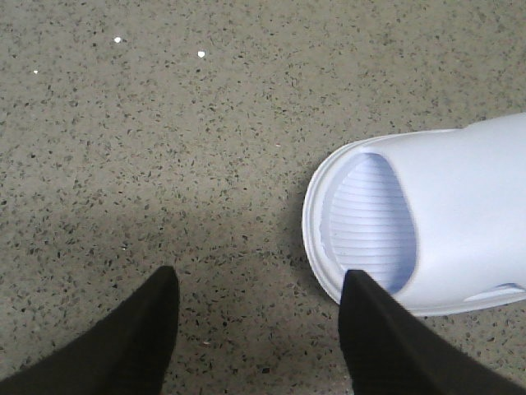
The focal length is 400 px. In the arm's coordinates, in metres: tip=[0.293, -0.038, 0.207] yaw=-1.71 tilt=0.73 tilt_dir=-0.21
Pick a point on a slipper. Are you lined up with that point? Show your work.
Slipper: at (421, 210)
Where the gripper would land if it went straight down: (243, 313)
Gap right in the picture ≈ 0.078 m
Gap up in the picture ≈ 0.046 m
Picture right, in the arm's axes = (cos(yaw), sin(yaw)) = (cos(-1.71), sin(-1.71)) = (-0.139, -0.990)
Picture up, in the arm's axes = (-sin(yaw), cos(yaw)) = (0.990, -0.139)
Move = gap right × picture right + gap up × picture up = 0.078 × (-0.139, -0.990) + 0.046 × (0.990, -0.139) = (0.035, -0.084) m
Target = tip + move = (0.293, -0.038) + (0.035, -0.084) = (0.328, -0.122) m
Length of the move = √(0.035² + (-0.084)²) = 0.091 m
Lined up (within 0.02 m)? 0.091 ≥ 0.02, so no
